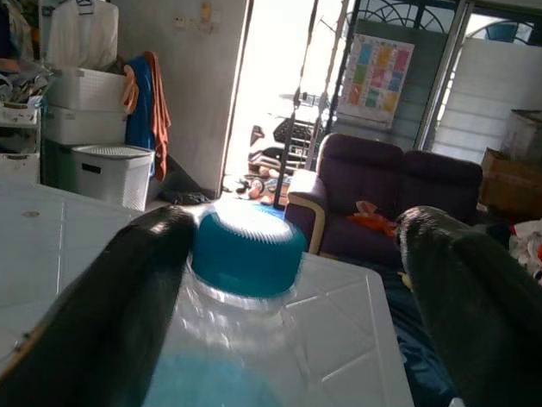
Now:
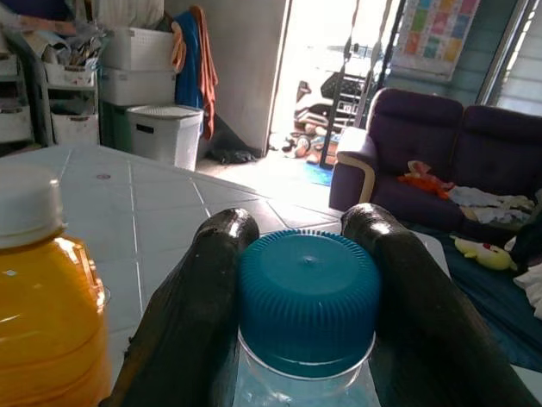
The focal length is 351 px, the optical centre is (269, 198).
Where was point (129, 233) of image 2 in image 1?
[52, 270]
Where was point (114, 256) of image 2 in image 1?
[30, 296]
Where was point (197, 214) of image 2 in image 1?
hidden
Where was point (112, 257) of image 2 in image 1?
[27, 297]
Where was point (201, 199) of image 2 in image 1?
hidden
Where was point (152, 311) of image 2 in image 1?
on the gripper
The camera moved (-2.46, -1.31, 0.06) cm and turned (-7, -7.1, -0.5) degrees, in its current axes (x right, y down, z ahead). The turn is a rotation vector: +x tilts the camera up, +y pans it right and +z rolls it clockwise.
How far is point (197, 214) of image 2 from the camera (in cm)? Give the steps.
Same point in image 1: hidden, so can't triangulate
Depth by eye: about 52.1 cm
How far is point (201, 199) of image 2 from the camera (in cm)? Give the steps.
Same point in image 1: hidden, so can't triangulate
Depth by eye: about 57.1 cm
